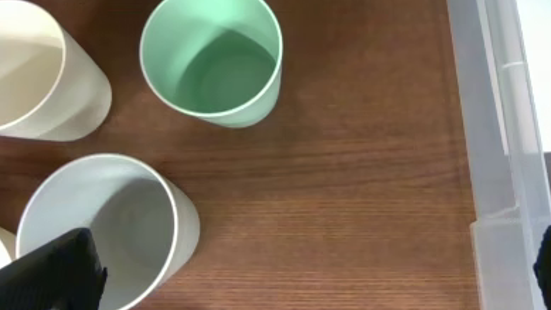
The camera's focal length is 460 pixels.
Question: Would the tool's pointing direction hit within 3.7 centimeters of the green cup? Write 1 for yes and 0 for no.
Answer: 0

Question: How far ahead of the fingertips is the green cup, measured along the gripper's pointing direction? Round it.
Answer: Projected onto the approach axis, the distance from the fingertips to the green cup comes to 22 centimeters.

